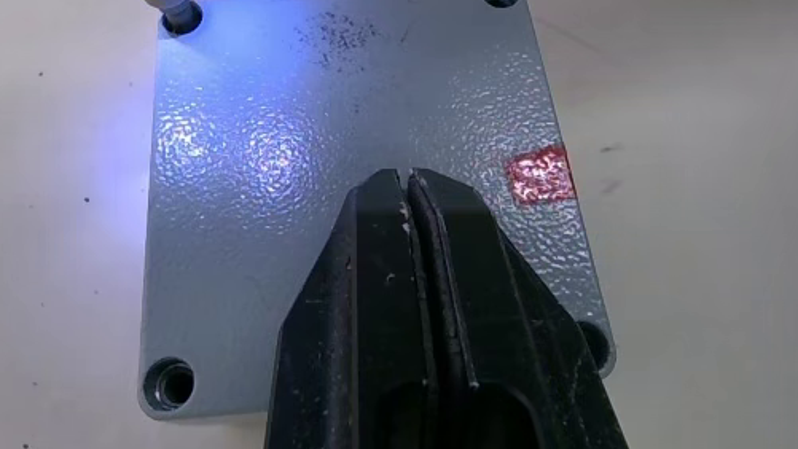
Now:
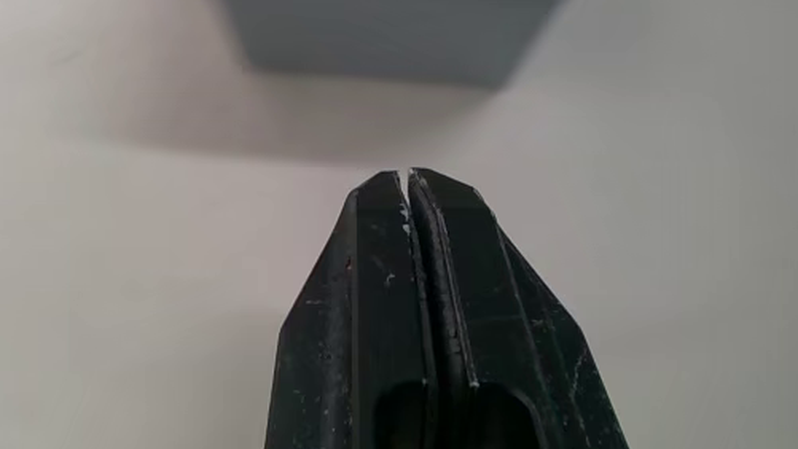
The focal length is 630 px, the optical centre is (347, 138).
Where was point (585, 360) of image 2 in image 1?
on the gripper
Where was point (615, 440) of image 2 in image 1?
on the gripper
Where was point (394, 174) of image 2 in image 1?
on the gripper
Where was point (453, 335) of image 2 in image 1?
on the gripper
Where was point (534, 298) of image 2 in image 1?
on the gripper
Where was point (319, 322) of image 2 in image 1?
on the gripper
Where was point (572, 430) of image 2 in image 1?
on the gripper
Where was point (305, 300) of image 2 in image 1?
on the gripper
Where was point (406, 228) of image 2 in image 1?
on the gripper
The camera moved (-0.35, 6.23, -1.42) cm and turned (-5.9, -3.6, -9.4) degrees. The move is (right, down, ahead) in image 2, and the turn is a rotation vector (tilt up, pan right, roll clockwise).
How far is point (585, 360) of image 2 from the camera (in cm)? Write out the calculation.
Match in image 1: it moves with the camera, so can't triangulate
Estimated depth ≈ 6.2 cm
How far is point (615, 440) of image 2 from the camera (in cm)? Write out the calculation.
Match in image 1: it moves with the camera, so can't triangulate
Estimated depth ≈ 5.6 cm
